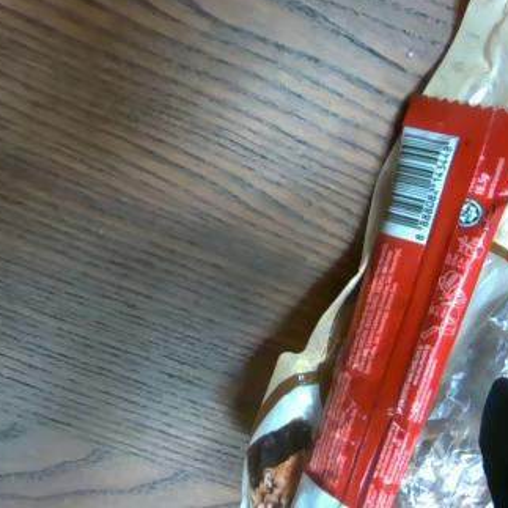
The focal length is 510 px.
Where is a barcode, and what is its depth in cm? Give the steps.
Position in the image: (428, 147)
Edges: (405, 237), (431, 132)
Span in the image = √((431 − 405)² + (237 − 132)²) = 108 px
Real span ≈ 3.2 cm
Distance from the camera = focal length × real span / span in the image = 510 × 3.2 / 108 = 15.1 cm
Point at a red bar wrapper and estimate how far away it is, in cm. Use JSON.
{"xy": [463, 147], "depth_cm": 14.5}
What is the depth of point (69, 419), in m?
0.180
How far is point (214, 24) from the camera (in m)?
0.149
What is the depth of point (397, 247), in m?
0.152
